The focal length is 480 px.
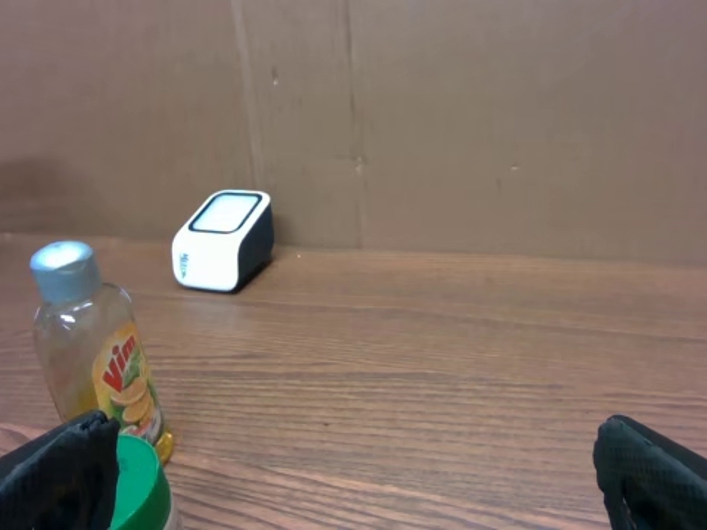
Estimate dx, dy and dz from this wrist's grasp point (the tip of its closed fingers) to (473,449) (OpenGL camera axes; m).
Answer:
(0.080, -0.093, -0.233)

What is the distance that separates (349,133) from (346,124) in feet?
0.038

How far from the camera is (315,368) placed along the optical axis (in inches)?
16.68

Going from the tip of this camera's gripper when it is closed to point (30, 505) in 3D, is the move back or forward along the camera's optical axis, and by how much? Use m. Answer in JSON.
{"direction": "back", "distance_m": 0.023}

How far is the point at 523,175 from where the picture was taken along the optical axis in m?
0.567

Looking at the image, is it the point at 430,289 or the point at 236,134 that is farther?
the point at 236,134

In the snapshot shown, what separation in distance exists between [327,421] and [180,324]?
0.735 feet

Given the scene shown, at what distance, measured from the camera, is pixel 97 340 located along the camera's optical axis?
0.279 m

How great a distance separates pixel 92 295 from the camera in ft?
0.907

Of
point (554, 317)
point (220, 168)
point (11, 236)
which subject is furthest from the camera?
point (11, 236)

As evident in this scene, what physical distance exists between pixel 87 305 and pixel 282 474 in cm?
16.3

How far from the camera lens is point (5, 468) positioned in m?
0.070

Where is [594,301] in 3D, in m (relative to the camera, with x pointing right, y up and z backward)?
(0.254, -0.038, -0.494)

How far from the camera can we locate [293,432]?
355mm

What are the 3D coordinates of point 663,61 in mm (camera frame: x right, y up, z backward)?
(323, 212, -482)

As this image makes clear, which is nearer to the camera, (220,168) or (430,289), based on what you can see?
(430,289)

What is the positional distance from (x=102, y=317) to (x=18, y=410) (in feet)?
0.655

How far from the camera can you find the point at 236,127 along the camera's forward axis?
64.2 cm

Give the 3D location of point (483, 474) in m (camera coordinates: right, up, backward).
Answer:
(0.085, -0.137, -0.308)

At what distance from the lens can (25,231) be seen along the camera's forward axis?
822 millimetres

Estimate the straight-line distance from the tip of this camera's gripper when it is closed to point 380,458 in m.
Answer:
0.253

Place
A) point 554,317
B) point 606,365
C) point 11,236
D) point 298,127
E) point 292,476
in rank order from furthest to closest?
point 11,236
point 298,127
point 554,317
point 606,365
point 292,476

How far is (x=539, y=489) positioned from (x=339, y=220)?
0.436m

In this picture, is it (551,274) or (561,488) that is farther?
(551,274)

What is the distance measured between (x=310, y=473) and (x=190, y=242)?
1.084ft

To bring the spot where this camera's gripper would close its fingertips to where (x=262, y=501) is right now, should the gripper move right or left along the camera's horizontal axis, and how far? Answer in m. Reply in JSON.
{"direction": "left", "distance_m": 0.060}

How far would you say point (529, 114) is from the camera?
0.538m
